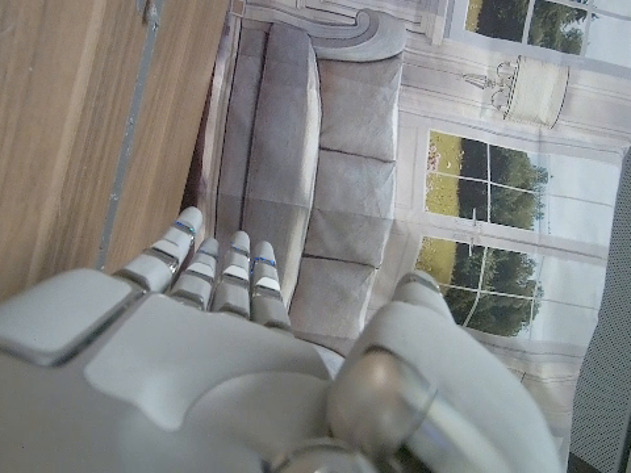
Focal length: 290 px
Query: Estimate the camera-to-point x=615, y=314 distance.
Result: 1.212 meters
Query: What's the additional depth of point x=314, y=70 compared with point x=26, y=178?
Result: 0.419 meters
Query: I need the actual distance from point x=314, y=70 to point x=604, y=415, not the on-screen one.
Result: 1.584 meters
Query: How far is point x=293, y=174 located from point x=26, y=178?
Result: 0.410 meters
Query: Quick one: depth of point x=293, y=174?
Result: 0.530 meters
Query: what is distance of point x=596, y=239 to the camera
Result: 0.660 meters
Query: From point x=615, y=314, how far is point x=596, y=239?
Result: 0.822 meters
